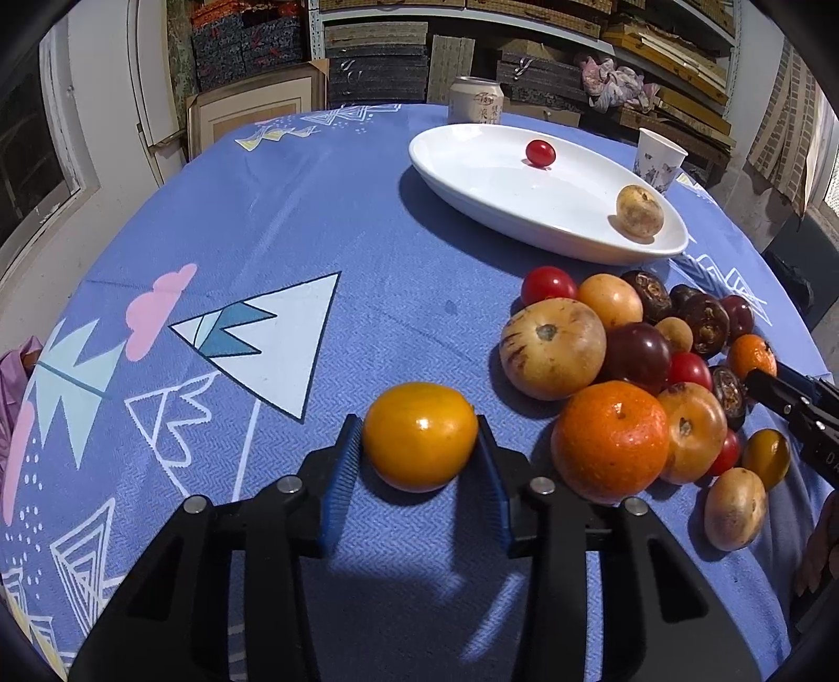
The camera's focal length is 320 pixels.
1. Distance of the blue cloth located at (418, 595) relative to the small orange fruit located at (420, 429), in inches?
The distance of the small orange fruit located at (420, 429) from the blue cloth located at (418, 595) is about 2.5 inches.
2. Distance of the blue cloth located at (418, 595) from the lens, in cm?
The estimated depth of the blue cloth located at (418, 595) from the camera is 8.9 centimeters.
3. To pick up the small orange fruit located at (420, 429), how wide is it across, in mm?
For the small orange fruit located at (420, 429), the width is 37 millimeters.
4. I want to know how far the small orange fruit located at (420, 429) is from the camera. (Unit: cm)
Seen from the camera, the small orange fruit located at (420, 429) lies at a depth of 9.7 centimeters.
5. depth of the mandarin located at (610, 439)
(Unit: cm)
The mandarin located at (610, 439) sits 8.9 centimeters from the camera.
